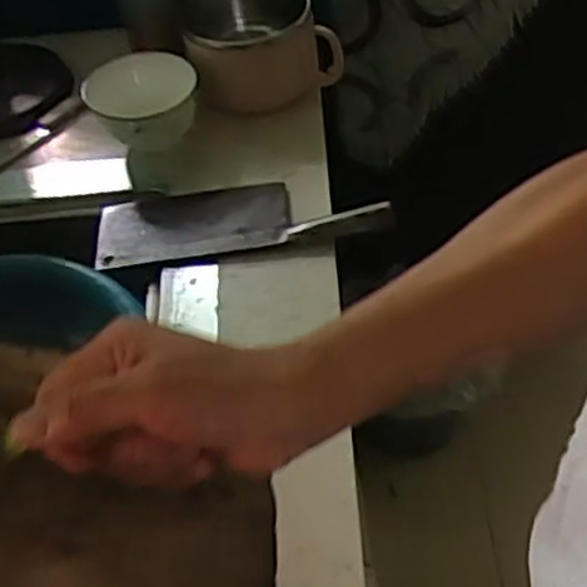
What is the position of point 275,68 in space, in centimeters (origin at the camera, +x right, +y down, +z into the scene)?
(-1.6, -23.2, 85.7)

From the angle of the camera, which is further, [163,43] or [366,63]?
[366,63]

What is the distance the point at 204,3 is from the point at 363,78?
328 mm

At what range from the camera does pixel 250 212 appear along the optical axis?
0.77 metres

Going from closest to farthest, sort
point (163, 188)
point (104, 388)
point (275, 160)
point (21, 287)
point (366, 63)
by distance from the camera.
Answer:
1. point (104, 388)
2. point (21, 287)
3. point (163, 188)
4. point (275, 160)
5. point (366, 63)

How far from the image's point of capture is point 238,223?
0.76 m

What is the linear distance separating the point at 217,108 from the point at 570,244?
593mm

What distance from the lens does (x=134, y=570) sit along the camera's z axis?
0.33 metres

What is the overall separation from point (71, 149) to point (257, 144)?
0.20 metres

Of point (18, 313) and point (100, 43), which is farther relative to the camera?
point (100, 43)

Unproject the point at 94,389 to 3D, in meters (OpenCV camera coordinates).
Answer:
(-0.075, 0.037, 0.308)

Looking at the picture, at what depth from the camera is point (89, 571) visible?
1.053ft

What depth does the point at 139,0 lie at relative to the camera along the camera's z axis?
0.93 meters

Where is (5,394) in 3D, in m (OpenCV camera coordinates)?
(-0.125, 0.045, 0.357)

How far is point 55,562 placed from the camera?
31.6 centimetres

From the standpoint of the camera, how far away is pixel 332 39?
85.9 centimetres

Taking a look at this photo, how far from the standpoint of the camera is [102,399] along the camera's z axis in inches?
12.04

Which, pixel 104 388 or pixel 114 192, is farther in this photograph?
pixel 114 192

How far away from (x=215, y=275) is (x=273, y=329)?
8.1 cm

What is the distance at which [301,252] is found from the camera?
73.0 centimetres

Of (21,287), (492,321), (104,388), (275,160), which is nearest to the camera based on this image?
(104,388)

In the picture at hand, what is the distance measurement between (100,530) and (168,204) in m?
0.51
